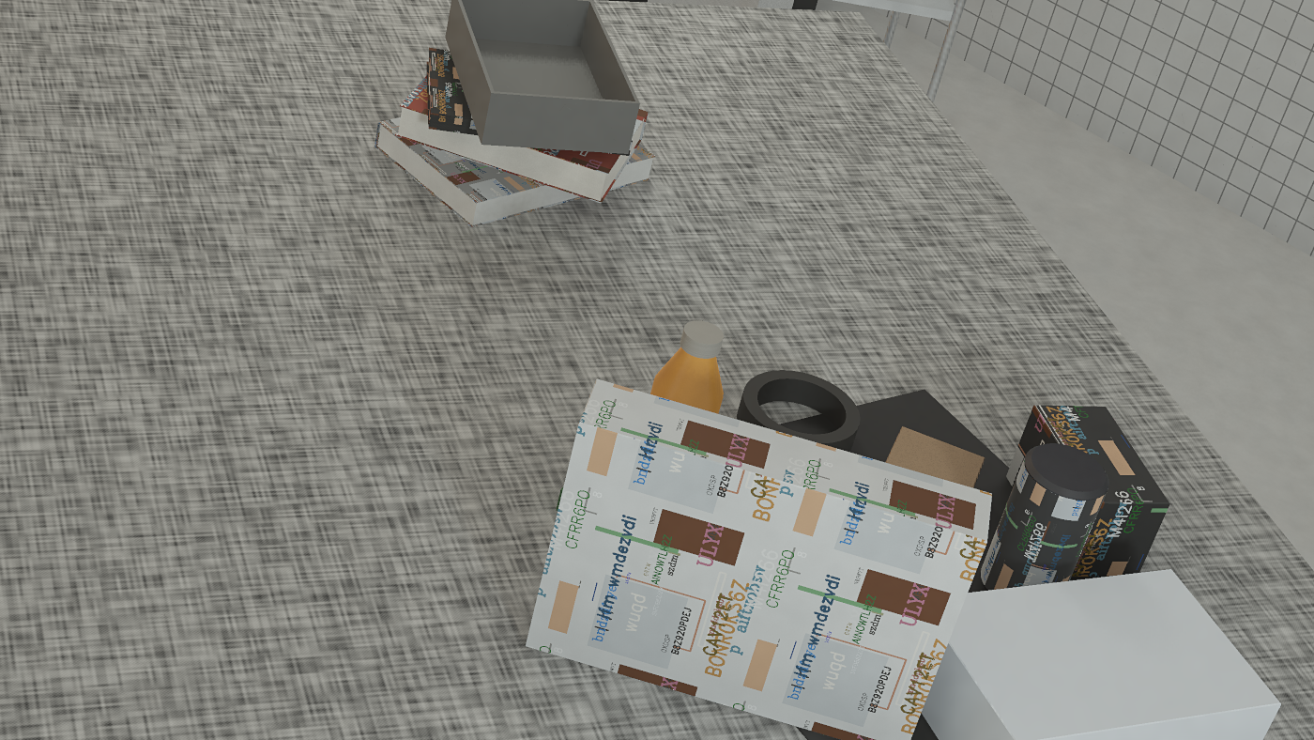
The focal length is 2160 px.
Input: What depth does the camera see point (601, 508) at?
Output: Approximately 1.4 m.
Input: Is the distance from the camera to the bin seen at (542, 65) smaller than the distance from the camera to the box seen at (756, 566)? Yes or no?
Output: No.
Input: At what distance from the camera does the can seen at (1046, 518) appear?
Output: 1.6 m or so.
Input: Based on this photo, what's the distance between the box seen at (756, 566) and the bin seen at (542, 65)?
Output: Straight line: 0.8 m.
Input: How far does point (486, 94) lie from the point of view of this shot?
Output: Close to 1.9 m.
